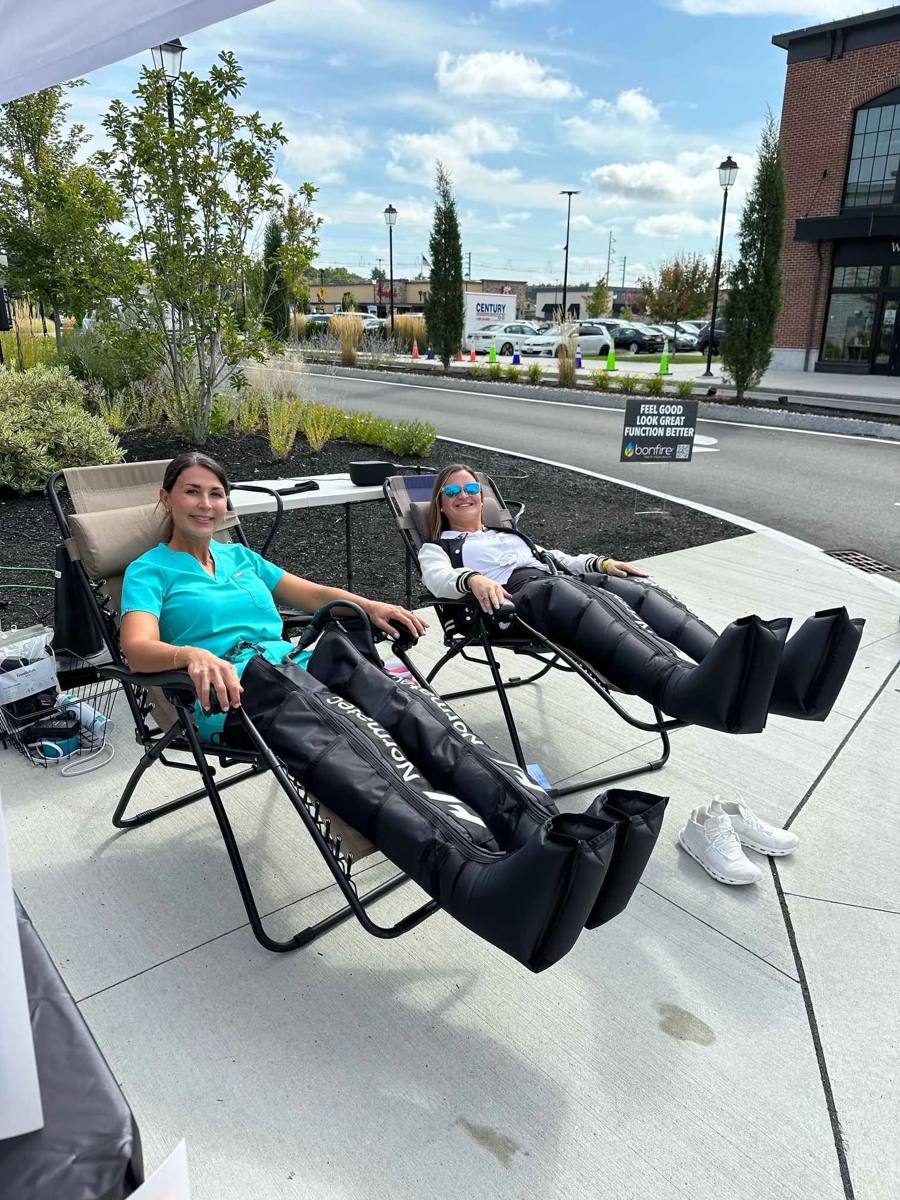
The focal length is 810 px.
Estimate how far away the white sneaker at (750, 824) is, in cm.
266.6
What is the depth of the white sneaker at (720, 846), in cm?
258.8
